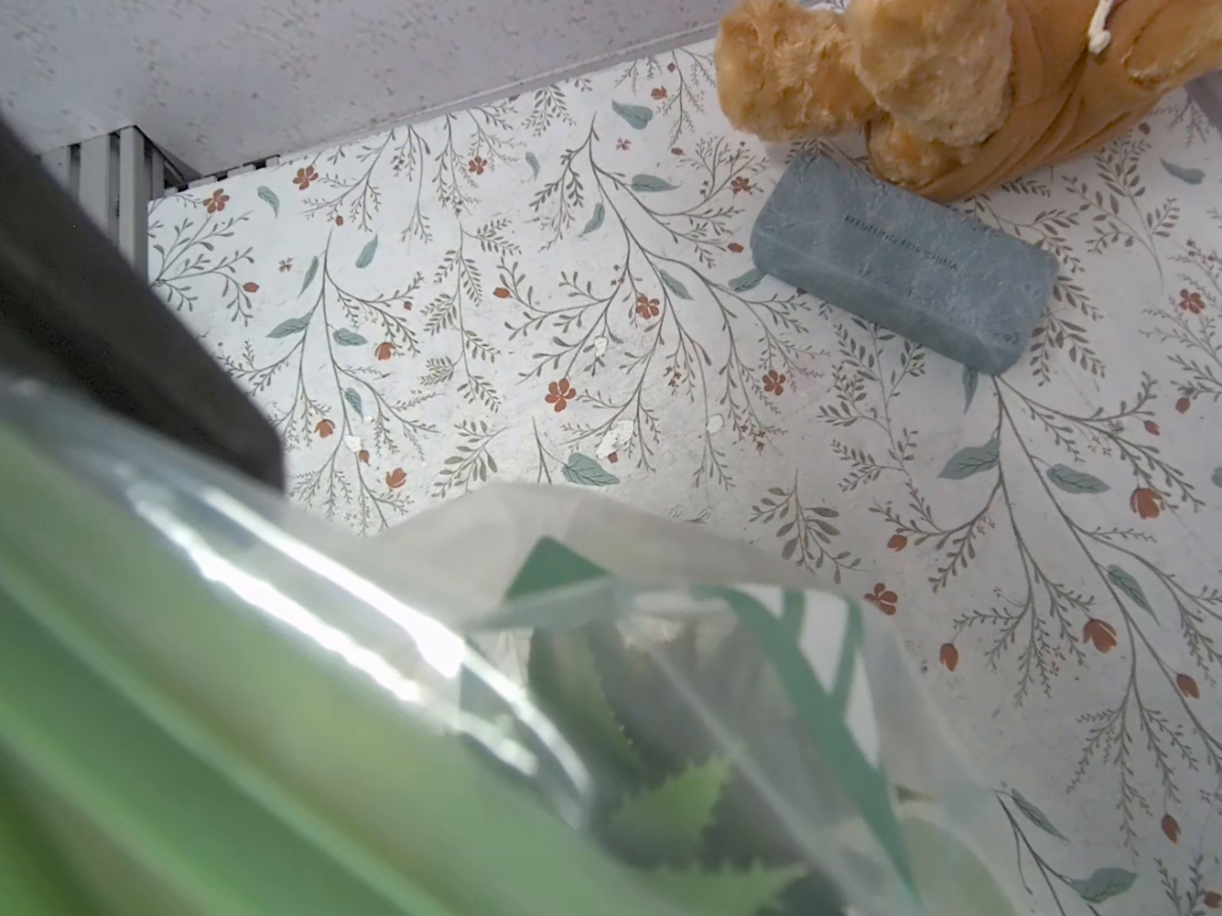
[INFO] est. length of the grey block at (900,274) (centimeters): 16.4
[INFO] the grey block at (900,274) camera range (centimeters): 34.4
